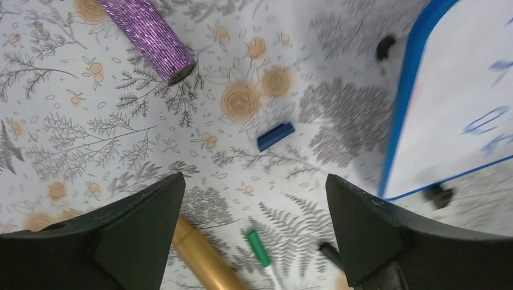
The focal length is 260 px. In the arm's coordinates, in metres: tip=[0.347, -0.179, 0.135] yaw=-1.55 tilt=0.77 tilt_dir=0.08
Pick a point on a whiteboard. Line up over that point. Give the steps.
Whiteboard: pixel (451, 133)
Where the gripper would land: (262, 153)
Error right in the picture ≈ 0.127 m
Error up in the picture ≈ 0.026 m
Picture right, in the arm's axes = (cos(yaw), sin(yaw)) = (cos(-1.55), sin(-1.55)) = (0.021, -1.000)
Picture up, in the arm's axes = (-sin(yaw), cos(yaw)) = (1.000, 0.021)
Move = error right × picture right + error up × picture up = 0.127 × (0.021, -1.000) + 0.026 × (1.000, 0.021) = (0.029, -0.126) m
Target = tip + move = (0.347, -0.179) + (0.029, -0.126) = (0.376, -0.305) m
Length of the move = √(0.029² + (-0.126)²) = 0.129 m
Lined up to begin with (within 0.02 m)? 0.129 ≥ 0.02, so no
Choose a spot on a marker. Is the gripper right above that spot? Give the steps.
Marker: pixel (255, 243)
Where the gripper would land: (262, 153)
Error right in the picture ≈ -0.006 m
Error up in the picture ≈ -0.096 m
Picture right, in the arm's axes = (cos(yaw), sin(yaw)) = (cos(-1.55), sin(-1.55)) = (0.021, -1.000)
Picture up, in the arm's axes = (-sin(yaw), cos(yaw)) = (1.000, 0.021)
Move = error right × picture right + error up × picture up = -0.006 × (0.021, -1.000) + (-0.096) × (1.000, 0.021) = (-0.096, 0.004) m
Target = tip + move = (0.347, -0.179) + (-0.096, 0.004) = (0.251, -0.175) m
Length of the move = √((-0.096)² + 0.004²) = 0.096 m
Lined up (within 0.02 m)? 0.096 ≥ 0.02, so no
